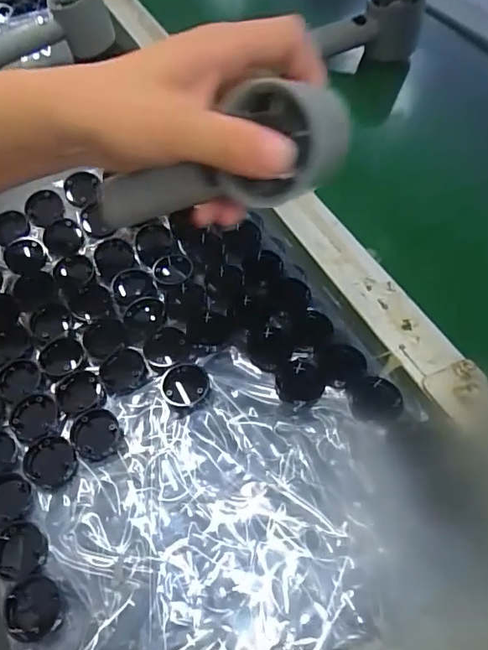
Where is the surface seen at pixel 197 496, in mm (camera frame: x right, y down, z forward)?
(-27, 99, 265)

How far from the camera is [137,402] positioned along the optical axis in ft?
0.960

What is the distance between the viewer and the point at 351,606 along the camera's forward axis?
23.2 cm

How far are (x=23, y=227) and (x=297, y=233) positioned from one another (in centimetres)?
21.5

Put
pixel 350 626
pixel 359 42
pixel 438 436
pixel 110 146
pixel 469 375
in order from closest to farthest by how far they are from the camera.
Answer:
pixel 350 626
pixel 110 146
pixel 438 436
pixel 469 375
pixel 359 42

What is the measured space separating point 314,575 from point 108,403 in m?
0.153

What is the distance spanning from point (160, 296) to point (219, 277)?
0.045 m

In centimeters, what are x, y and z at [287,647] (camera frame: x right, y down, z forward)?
(2.1, 15.6, 22.3)

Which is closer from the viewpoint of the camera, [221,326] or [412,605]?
[412,605]

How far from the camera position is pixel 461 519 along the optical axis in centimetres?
25.5

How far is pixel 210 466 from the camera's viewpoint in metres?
0.273

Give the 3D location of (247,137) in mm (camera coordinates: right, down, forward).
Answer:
(1, -86, 225)

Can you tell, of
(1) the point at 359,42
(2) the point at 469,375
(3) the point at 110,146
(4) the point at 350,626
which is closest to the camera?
(4) the point at 350,626

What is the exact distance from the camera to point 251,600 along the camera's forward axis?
9.35 inches

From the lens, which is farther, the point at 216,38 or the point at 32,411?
the point at 32,411

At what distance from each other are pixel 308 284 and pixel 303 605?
0.207m

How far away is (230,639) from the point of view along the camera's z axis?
0.226 metres

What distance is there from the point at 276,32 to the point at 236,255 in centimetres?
14.9

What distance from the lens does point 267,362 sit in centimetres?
30.9

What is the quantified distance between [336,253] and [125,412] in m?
0.198

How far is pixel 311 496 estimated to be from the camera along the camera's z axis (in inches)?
10.40

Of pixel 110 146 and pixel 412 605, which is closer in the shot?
pixel 412 605

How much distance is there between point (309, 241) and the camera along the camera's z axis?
0.382 meters
